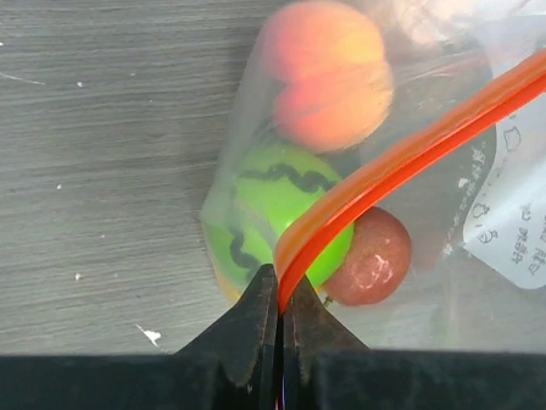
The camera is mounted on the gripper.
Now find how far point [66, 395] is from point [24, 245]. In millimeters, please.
About 344 millimeters apart.
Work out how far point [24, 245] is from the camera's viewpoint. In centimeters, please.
Estimated at 33.7 centimeters.
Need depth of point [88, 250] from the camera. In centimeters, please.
34.5 centimeters or so.
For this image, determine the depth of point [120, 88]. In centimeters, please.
Point [120, 88] sits about 34.3 centimeters away.
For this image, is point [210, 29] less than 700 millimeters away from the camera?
Yes
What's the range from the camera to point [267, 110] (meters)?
0.355 meters or so.
